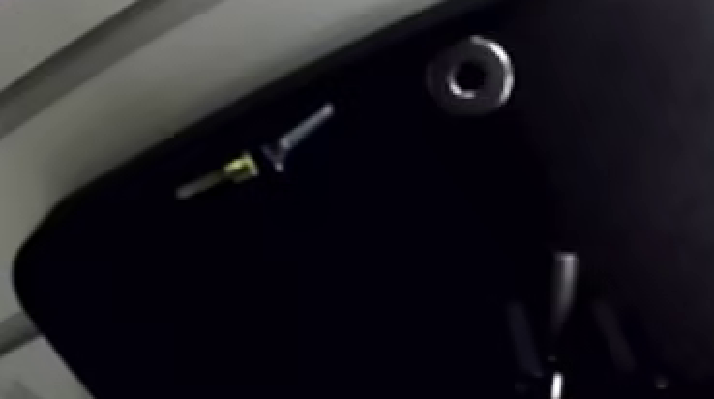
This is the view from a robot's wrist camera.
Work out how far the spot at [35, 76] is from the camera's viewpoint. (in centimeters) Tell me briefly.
Seen from the camera, the spot at [35, 76] lies at a depth of 16.3 cm.
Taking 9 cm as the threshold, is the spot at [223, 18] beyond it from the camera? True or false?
True.
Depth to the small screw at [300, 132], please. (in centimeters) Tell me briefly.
Measured from the camera, the small screw at [300, 132] is 15.2 cm away.
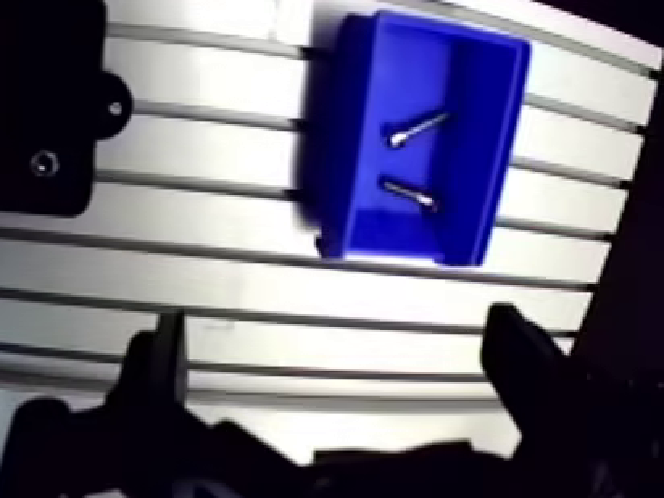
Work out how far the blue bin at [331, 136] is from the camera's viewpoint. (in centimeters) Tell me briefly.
Seen from the camera, the blue bin at [331, 136] lies at a depth of 40.9 cm.
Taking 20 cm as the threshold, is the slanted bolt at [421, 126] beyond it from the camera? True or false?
True.
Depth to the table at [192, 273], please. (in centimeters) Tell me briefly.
Measured from the camera, the table at [192, 273] is 44.3 cm away.
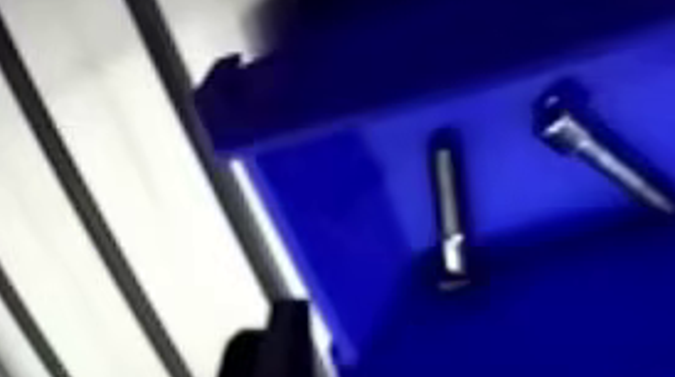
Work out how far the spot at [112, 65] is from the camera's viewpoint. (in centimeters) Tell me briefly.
Seen from the camera, the spot at [112, 65] lies at a depth of 27.3 cm.
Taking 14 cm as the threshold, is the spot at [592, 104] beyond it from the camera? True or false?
True.
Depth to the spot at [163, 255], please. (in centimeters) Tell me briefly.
Measured from the camera, the spot at [163, 255] is 30.6 cm away.
